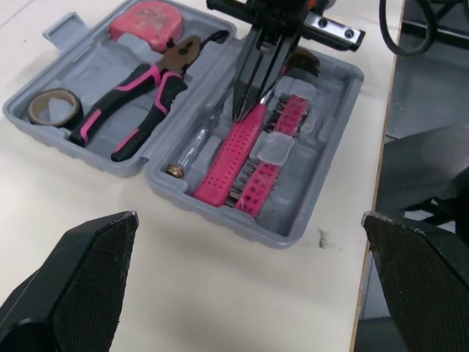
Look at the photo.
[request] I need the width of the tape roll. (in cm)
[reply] 4.3 centimeters
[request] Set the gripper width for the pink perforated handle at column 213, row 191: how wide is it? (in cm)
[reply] 2.1 centimeters
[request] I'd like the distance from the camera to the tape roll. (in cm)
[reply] 26.8 centimeters
